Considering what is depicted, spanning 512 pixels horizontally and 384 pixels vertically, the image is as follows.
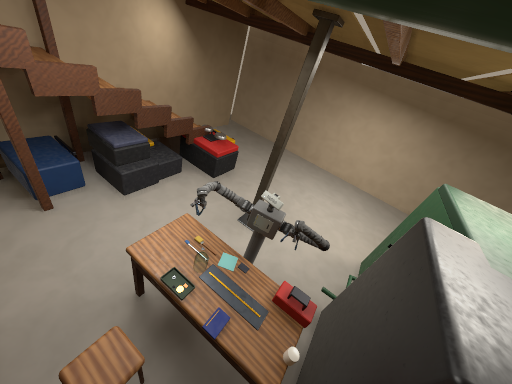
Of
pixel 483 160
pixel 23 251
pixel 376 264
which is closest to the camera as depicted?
pixel 376 264

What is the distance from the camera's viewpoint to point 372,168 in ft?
18.620

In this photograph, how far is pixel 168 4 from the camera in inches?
146.47

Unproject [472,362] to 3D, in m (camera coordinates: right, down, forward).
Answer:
(0.819, 0.645, 0.765)

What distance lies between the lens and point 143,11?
11.393 feet

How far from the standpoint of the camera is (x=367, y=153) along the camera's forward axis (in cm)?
560.1

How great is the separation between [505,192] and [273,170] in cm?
544.9

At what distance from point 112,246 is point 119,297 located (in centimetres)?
70.9

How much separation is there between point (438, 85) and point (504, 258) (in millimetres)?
2162

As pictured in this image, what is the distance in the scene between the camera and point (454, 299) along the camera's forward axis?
0.995m

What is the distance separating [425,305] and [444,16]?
1.424m

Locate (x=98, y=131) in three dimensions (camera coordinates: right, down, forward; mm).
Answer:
(-2396, -921, 3077)

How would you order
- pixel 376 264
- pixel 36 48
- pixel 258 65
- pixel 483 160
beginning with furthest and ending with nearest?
1. pixel 258 65
2. pixel 483 160
3. pixel 36 48
4. pixel 376 264

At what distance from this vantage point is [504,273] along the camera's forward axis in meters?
1.300

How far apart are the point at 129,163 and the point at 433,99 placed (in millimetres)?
6332

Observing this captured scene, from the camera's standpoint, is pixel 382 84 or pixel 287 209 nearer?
pixel 287 209

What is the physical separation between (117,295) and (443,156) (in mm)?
6759

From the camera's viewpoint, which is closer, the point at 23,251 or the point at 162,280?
the point at 162,280

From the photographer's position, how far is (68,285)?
215.3 cm

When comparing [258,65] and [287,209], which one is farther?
[258,65]

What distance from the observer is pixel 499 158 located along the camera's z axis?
4.302 meters

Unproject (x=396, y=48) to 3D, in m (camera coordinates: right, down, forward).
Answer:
(1.123, -1.147, 1.617)

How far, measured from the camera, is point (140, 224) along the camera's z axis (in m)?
2.981
